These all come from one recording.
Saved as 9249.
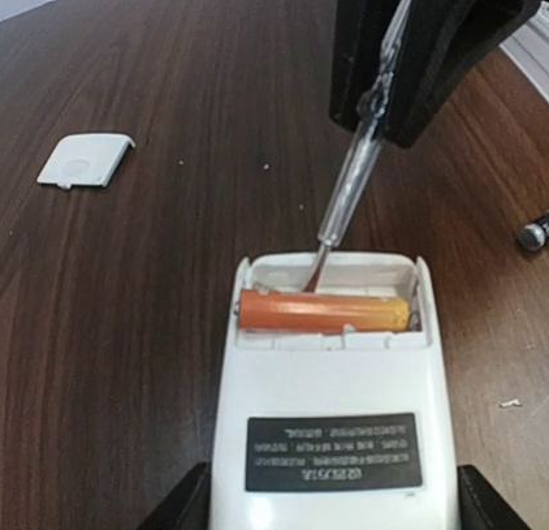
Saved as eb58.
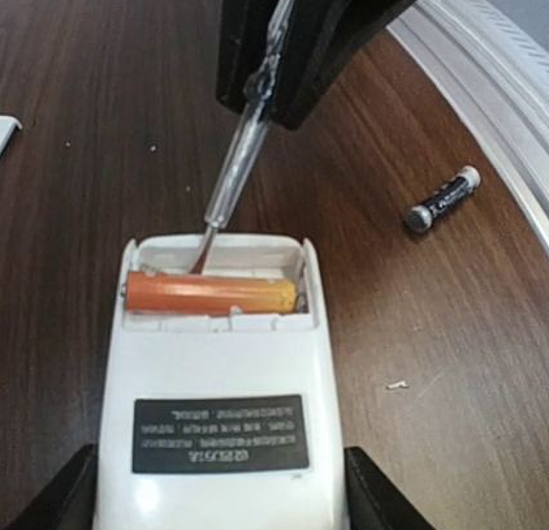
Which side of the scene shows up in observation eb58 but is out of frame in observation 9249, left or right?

right

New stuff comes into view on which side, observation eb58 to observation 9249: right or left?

left

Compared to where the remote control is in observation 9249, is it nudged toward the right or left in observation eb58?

left

